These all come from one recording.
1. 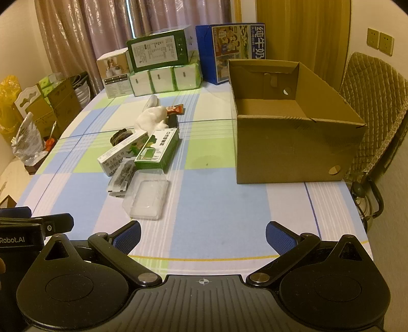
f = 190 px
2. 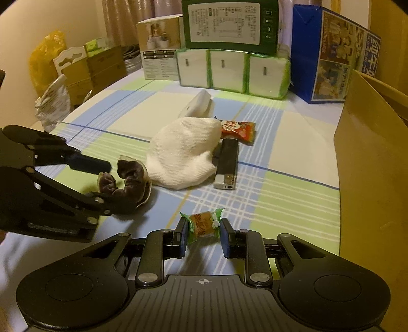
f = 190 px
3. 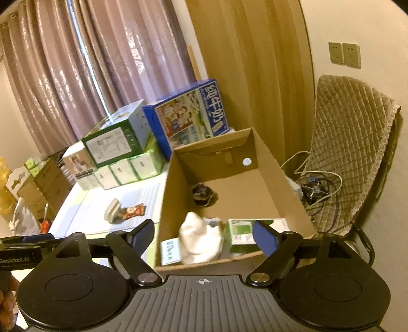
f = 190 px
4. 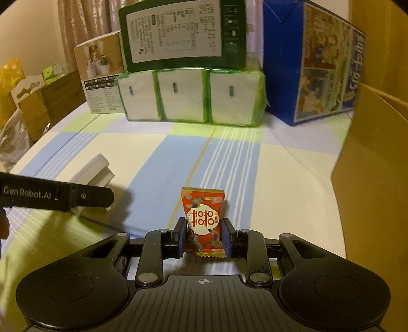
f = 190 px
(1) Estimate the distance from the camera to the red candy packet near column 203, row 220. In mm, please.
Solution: 142
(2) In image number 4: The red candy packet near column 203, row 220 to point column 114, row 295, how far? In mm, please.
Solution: 101
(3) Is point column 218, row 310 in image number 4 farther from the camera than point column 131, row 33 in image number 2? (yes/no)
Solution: No.
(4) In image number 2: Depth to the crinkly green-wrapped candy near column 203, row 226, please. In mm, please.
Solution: 143
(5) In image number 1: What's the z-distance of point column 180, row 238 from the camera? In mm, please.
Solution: 269
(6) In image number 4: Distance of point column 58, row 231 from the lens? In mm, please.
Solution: 173
